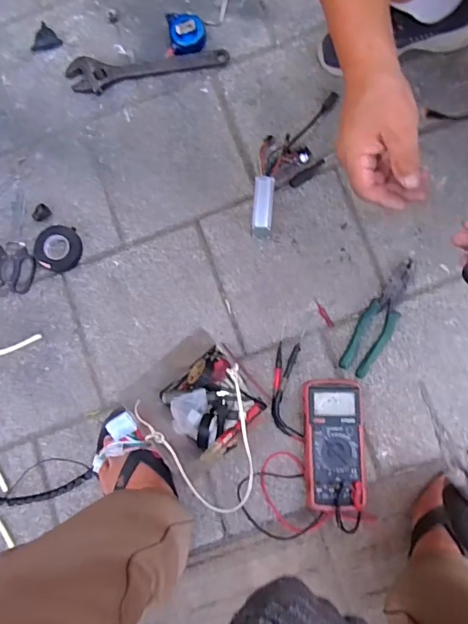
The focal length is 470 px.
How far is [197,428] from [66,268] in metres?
0.350

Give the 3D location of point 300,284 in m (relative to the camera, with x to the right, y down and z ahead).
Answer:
(0.109, -0.045, 0.768)

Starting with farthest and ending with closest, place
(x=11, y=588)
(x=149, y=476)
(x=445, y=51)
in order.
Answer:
(x=445, y=51)
(x=149, y=476)
(x=11, y=588)

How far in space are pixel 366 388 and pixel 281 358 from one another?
0.462 feet

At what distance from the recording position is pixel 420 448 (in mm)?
713

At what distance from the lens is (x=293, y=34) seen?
0.819m

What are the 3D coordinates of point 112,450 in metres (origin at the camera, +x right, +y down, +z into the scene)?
(-0.148, 0.169, 0.569)

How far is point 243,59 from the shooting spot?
0.825 m

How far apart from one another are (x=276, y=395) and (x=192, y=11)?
0.680 m

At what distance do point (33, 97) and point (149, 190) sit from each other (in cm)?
27.7

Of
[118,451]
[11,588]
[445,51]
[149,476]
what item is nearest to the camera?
[11,588]

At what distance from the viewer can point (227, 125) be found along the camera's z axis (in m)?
0.816

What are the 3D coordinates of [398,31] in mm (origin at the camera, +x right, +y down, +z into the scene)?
(258, -441, 733)

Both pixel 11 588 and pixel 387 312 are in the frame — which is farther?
pixel 387 312

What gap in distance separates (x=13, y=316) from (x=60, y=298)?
3.29 inches

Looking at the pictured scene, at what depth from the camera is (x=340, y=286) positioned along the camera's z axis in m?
0.764

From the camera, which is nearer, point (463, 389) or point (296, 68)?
point (463, 389)

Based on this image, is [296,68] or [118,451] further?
[296,68]

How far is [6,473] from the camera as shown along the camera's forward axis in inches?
29.56

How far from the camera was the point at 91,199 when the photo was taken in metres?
0.818

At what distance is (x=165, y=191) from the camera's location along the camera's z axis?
0.812 m

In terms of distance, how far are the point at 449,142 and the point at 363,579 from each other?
69.2cm

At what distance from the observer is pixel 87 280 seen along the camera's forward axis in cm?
78.9
